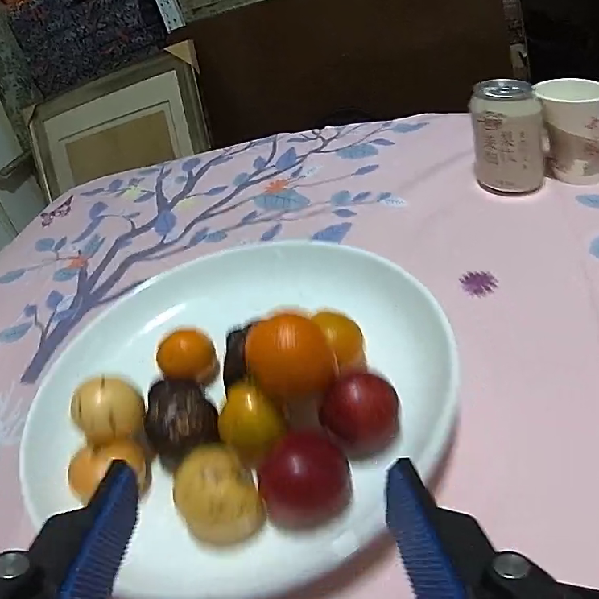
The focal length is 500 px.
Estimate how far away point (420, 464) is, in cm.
19.6
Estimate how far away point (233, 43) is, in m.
1.159
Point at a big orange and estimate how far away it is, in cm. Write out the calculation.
Pixel: (290, 355)
Edges: (246, 365), (331, 346)
Apparent span = √((331 − 246)² + (365 − 346)²) = 87 px
Actual span ≈ 4.2 cm
Distance = focal length × actual span / apparent span = 500 × 4.2 / 87 = 24.1 cm
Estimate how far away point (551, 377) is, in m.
0.243
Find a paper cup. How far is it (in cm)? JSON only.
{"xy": [576, 104], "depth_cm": 31.1}
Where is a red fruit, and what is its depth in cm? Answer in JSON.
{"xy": [303, 478], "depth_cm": 20.1}
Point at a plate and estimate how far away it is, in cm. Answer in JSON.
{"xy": [213, 293], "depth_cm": 36.3}
